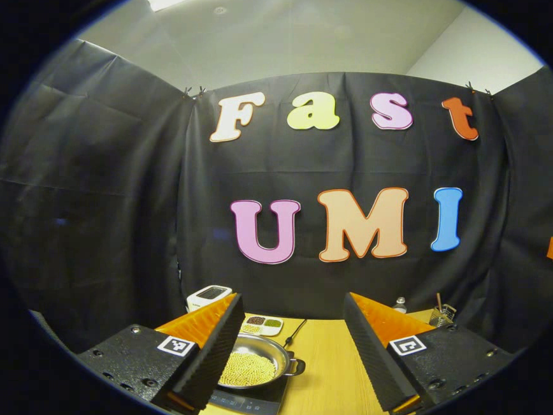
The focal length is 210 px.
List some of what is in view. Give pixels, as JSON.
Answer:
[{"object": "steel pot", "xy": [255, 361]}, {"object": "black induction cooktop", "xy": [252, 400]}]

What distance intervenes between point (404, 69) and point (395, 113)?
0.429m

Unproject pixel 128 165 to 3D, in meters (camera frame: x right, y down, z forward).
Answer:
(-0.865, -0.268, 0.928)

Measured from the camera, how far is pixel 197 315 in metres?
0.105

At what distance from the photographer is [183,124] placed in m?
1.023

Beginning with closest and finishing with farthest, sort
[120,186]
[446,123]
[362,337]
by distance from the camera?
[362,337]
[446,123]
[120,186]

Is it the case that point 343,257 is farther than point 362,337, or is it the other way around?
point 343,257

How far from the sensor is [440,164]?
58.5cm

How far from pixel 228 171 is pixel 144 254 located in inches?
26.84

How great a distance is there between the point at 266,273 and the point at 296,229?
0.254m

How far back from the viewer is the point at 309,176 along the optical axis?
29.92 inches

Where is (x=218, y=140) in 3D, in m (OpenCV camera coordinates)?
(-0.283, -0.363, 0.907)

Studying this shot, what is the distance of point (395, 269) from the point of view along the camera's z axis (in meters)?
0.649

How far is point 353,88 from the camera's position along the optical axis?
28.80 inches

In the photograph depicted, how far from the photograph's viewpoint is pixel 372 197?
2.304 ft

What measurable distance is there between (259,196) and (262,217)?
9.6 centimetres

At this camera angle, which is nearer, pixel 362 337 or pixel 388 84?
pixel 362 337

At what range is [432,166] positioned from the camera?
0.601m
